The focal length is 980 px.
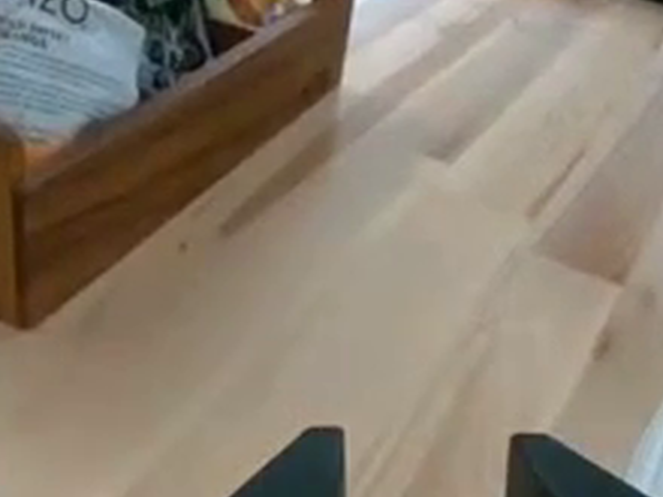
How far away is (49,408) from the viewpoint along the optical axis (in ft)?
0.896

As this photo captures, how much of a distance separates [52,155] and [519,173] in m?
0.216

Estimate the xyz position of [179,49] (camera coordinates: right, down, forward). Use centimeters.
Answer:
(-5.7, -7.4, 37.2)

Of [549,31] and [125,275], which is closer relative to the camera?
[125,275]

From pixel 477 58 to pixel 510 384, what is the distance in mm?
273

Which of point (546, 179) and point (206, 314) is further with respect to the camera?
point (546, 179)

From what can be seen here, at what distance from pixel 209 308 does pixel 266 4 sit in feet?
0.580

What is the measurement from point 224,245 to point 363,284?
0.172ft

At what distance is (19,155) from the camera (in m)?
0.274

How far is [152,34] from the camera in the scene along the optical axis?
1.178 feet

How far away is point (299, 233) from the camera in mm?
367

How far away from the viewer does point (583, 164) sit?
0.450 meters

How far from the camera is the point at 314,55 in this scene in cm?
44.4

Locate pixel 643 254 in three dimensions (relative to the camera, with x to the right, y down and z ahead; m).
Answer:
(0.125, 0.003, 0.390)

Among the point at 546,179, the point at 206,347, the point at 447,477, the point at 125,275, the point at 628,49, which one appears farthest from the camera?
the point at 628,49

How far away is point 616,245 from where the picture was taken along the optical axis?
1.291 ft

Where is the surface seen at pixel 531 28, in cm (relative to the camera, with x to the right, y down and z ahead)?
(12.1, -13.2, 59.4)

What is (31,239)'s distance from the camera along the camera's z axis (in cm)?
28.7

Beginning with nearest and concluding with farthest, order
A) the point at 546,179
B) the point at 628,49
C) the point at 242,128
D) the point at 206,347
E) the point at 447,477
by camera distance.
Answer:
1. the point at 447,477
2. the point at 206,347
3. the point at 242,128
4. the point at 546,179
5. the point at 628,49

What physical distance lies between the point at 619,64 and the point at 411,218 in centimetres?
23.9

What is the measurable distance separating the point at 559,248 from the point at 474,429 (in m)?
0.119

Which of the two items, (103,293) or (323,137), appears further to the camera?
(323,137)

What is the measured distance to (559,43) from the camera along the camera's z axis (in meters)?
0.576
